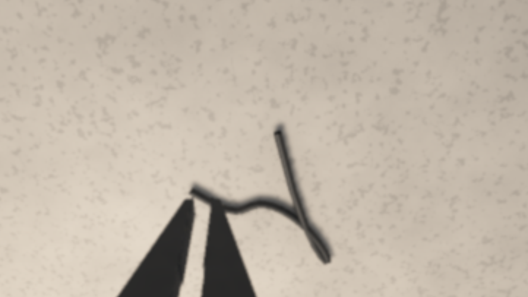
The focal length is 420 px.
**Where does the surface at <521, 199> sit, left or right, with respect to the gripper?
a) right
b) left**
a)

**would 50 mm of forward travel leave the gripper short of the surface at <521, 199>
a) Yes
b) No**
a)

